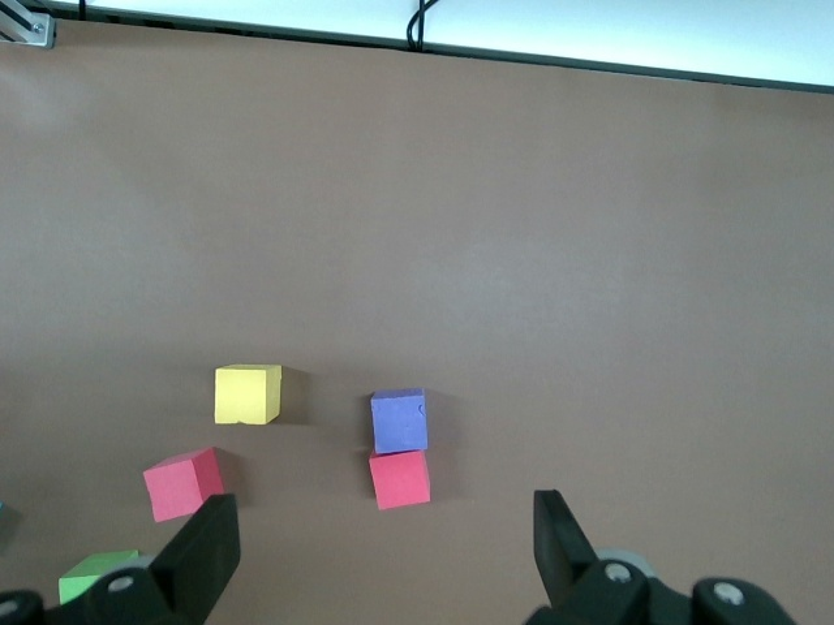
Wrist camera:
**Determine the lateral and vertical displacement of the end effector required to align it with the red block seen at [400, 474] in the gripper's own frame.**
0.3 in left / 6.5 in down

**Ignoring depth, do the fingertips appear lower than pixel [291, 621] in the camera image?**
no

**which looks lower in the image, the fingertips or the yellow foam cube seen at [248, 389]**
the fingertips

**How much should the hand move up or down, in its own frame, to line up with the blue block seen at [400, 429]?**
4.5 in down

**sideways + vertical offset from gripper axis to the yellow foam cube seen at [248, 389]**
7.0 in left / 2.8 in down

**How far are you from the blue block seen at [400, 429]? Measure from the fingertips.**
16.0 in

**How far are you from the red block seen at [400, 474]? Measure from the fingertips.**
16.3 in

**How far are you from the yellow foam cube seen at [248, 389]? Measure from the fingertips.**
17.4 in

